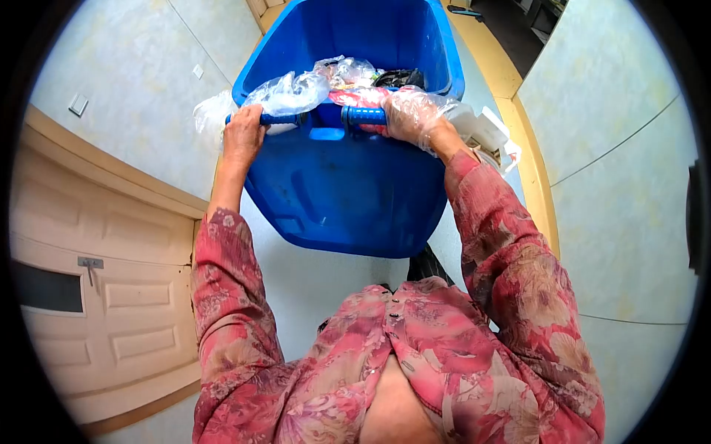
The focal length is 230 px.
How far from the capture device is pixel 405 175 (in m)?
0.518

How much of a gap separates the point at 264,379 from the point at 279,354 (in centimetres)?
7.7

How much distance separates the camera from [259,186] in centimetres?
62.5

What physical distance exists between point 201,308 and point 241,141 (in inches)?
10.21

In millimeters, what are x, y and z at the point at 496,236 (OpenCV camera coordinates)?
(165, 22, 231)

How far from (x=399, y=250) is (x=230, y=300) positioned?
71.8 centimetres

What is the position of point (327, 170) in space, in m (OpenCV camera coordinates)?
(-0.073, -0.116, 0.551)

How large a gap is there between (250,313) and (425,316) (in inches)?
9.75

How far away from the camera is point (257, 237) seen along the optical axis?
1.298 metres

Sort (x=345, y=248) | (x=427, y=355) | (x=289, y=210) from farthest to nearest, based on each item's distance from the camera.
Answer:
(x=345, y=248) > (x=289, y=210) > (x=427, y=355)

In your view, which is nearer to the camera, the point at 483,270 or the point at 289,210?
the point at 483,270

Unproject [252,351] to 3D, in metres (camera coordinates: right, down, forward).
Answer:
(-0.111, 0.142, 0.193)

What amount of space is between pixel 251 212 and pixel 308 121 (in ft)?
3.340

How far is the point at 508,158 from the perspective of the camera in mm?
463

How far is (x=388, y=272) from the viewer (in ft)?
4.182

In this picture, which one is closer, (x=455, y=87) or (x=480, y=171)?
(x=480, y=171)

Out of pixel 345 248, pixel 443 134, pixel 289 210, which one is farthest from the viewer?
pixel 345 248

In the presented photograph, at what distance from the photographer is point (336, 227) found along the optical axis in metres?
0.818

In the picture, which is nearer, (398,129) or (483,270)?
(483,270)

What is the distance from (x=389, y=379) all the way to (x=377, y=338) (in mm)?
63

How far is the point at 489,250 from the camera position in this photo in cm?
25.1

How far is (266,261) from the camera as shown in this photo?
1345mm

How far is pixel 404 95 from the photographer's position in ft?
0.994
